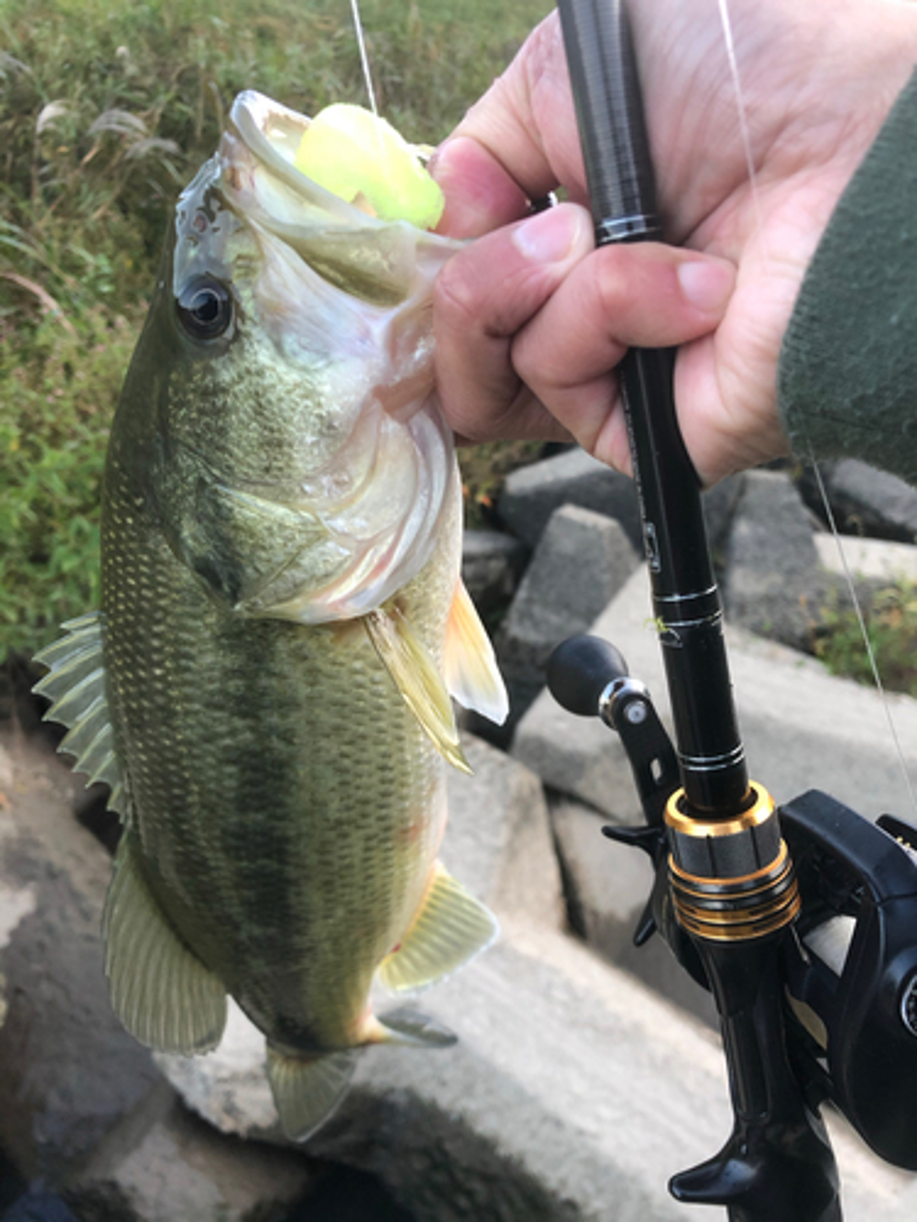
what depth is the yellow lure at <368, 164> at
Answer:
0.33 metres.
